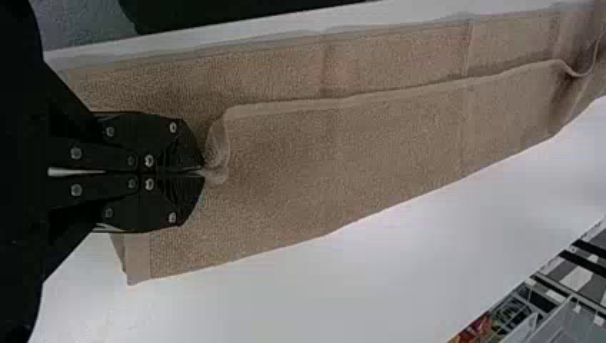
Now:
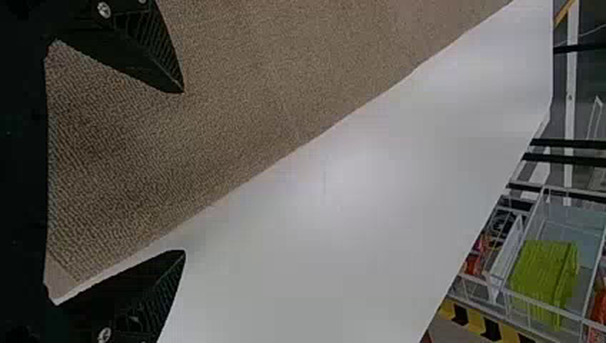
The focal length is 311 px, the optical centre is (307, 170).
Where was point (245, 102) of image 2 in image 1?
[270, 137]
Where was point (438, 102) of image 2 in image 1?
[468, 183]
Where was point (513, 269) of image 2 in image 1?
out of view
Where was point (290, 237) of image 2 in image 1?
[273, 266]
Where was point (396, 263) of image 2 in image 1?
[371, 322]
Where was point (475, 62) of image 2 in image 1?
[524, 154]
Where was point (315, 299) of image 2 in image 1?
[277, 328]
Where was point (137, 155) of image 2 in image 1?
hidden
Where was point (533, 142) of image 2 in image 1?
[578, 243]
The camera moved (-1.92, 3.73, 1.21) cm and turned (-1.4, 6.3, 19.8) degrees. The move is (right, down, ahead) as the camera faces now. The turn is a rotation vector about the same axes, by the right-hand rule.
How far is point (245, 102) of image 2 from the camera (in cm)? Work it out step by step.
Same point in image 1: (270, 137)
Lens distortion: small
With the camera's turn undone = (270, 137) rotated by (1.4, -6.3, -19.8) degrees = (225, 149)
Parallax in y = 149 - 102 = 47 px
Pixels from centre = 149 - 170 = -21 px
Depth = (focal length · move down - pixels from centre · move ahead) / parallax = (311 · 3.73 - (-21) · 1.21) / 47 = (1160.03 - (-25.41)) / 47 = 1185.44 / 47 = 25.2 cm
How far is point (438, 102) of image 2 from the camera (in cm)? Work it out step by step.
Same point in image 1: (468, 183)
Lens distortion: small
With the camera's turn undone = (468, 183) rotated by (1.4, -6.3, -19.8) degrees = (422, 128)
Parallax in y = 128 - 102 = 26 px
Pixels from centre = 128 - 170 = -42 px
Depth = (focal length · move down - pixels from centre · move ahead) / parallax = (311 · 3.73 - (-42) · 1.21) / 26 = (1160.03 - (-50.82)) / 26 = 1210.85 / 26 = 46.6 cm
